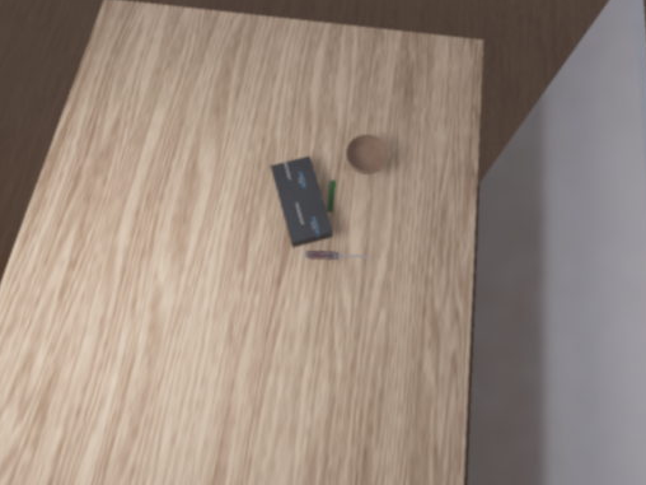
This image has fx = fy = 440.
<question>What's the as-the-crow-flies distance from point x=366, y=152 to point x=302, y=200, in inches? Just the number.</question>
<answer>7.1</answer>
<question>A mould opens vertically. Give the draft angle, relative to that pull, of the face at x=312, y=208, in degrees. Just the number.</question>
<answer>90</answer>
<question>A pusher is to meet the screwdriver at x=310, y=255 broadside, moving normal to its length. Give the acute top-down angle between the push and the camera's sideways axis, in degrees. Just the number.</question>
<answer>83</answer>
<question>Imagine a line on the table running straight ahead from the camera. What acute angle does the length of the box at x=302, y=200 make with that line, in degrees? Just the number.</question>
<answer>11</answer>
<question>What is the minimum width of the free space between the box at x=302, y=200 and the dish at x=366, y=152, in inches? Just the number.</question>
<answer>2.8</answer>
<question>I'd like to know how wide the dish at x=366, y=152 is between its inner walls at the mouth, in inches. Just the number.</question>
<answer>3.3</answer>
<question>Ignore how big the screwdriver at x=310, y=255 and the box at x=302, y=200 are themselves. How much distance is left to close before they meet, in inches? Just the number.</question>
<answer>0.6</answer>
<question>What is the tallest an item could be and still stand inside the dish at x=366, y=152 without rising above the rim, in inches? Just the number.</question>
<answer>1.0</answer>
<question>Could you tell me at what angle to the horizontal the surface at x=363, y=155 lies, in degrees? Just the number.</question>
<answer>0</answer>
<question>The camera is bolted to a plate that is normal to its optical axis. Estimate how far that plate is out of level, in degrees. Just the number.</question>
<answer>18</answer>
